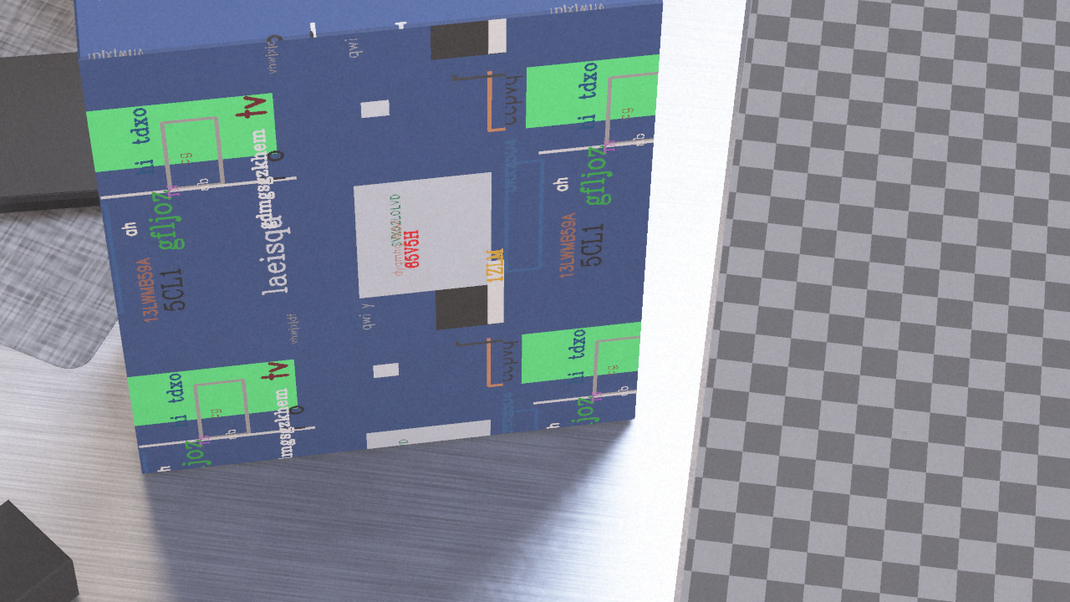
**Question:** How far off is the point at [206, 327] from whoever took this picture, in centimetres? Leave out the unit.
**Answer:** 100.7

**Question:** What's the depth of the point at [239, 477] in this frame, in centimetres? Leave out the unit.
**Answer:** 106.7

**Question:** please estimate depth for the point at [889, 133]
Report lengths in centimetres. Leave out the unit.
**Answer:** 199.5

